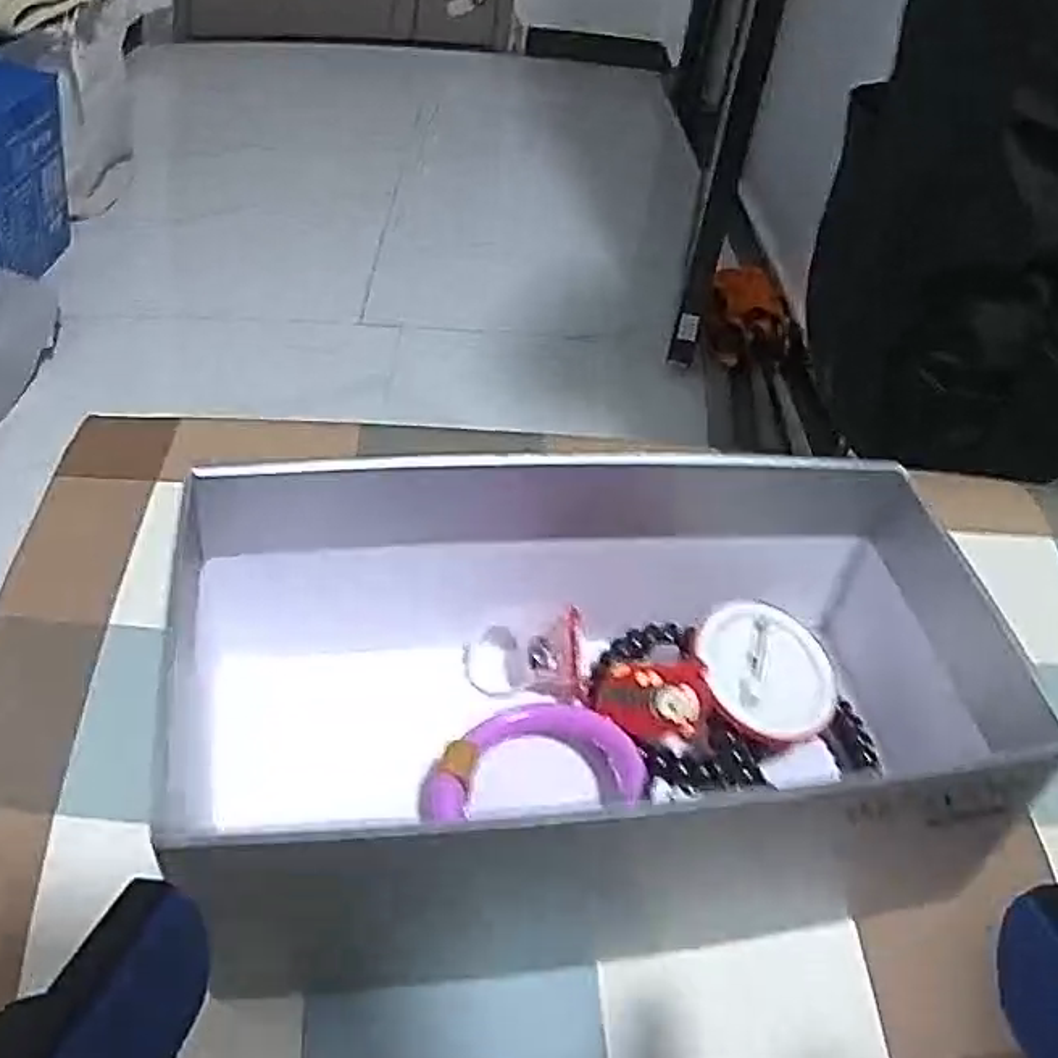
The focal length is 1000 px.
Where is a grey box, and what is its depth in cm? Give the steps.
Pixel: (334, 594)
Endpoints: (588, 456), (623, 955)
Span in the image = sqrt((623 - 588)^2 + (955 - 456)^2) = 500 px
Physical span: about 11.4 cm
Depth = focal length * physical span / span in the image = 1000 * 11.4 / 500 = 22.8 cm
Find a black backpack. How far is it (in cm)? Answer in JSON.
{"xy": [1033, 178], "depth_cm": 43.1}
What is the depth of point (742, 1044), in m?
0.201
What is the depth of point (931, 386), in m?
0.538
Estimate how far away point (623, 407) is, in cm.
111.5
